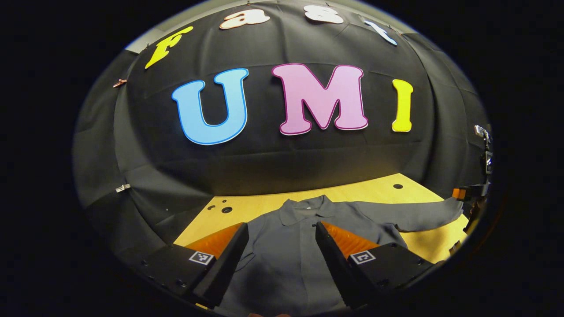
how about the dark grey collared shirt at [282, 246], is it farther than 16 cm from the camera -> Yep.
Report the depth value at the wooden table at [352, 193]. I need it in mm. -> Its depth is about 561 mm.
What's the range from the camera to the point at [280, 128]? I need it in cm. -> It's roughly 50.4 cm from the lens.
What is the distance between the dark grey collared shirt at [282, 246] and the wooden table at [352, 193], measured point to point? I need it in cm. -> The distance is about 40.8 cm.
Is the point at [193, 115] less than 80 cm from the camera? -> Yep.
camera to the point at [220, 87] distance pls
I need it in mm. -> It's 423 mm away.
